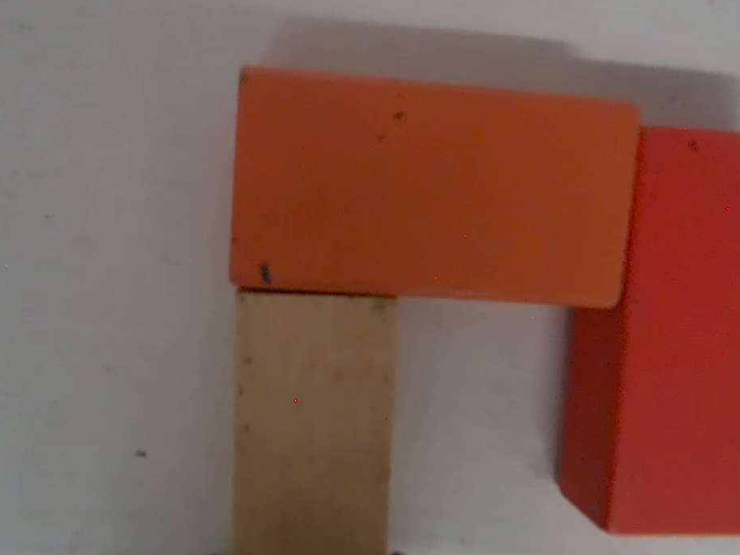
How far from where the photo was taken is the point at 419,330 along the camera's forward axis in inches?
3.86

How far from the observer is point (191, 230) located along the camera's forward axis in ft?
0.289

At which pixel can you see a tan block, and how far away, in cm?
[313,437], 8.1 cm

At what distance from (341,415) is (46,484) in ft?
0.177

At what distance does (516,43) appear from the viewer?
3.73 inches

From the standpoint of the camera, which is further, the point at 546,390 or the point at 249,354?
the point at 546,390

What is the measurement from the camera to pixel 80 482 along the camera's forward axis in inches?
3.50

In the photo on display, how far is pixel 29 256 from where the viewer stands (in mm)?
83

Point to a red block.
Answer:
(703, 337)

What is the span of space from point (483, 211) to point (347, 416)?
0.035m

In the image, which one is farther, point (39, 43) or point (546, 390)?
point (546, 390)

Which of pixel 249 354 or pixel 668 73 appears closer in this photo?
pixel 249 354

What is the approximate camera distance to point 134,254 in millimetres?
87

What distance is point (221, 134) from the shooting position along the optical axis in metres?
0.087

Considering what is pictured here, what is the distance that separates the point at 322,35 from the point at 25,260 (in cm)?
6.0

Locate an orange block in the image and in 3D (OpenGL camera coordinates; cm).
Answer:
(431, 186), at (0.8, 1.2, -8.0)

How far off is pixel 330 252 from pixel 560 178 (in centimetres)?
3.5

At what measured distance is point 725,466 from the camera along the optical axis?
0.094 metres

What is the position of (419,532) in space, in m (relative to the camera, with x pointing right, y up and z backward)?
(0.008, -0.044, -0.102)

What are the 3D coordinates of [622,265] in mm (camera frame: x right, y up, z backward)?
(37, 2, -88)
